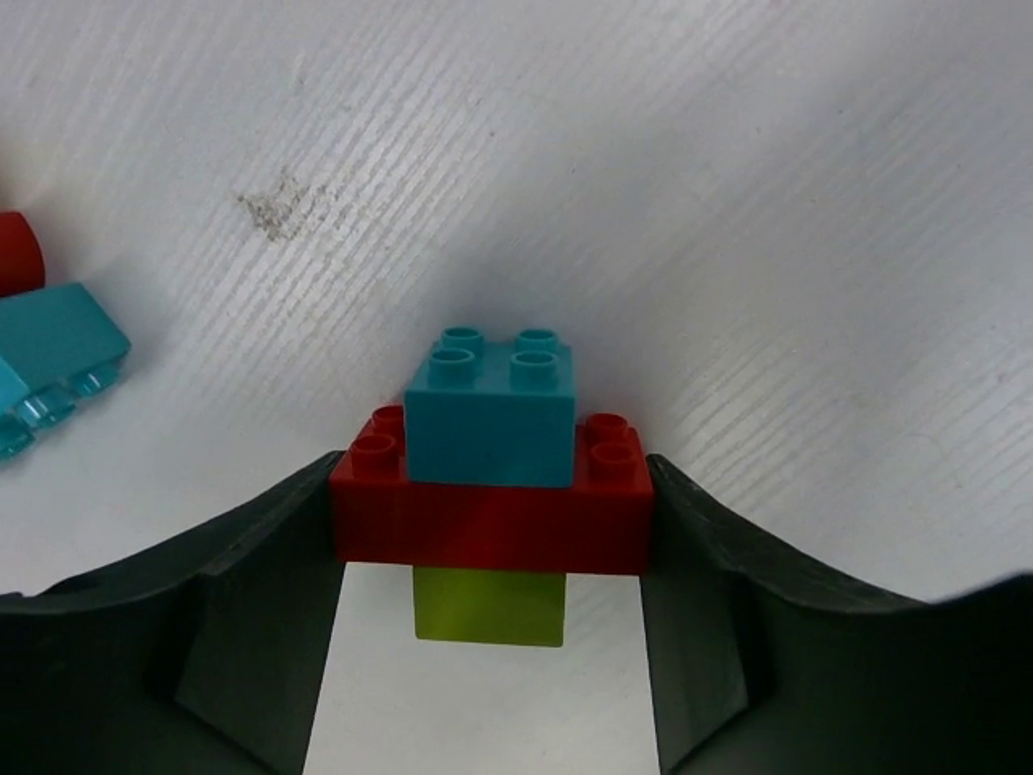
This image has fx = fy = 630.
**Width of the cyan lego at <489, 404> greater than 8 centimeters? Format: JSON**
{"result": false}

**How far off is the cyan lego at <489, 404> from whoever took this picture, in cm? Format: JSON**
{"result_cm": 11.4}

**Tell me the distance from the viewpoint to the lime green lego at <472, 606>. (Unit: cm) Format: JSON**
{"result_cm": 13.3}

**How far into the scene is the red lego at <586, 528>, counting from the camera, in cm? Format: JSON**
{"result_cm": 12.0}

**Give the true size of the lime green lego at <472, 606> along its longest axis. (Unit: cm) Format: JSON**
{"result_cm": 3.2}

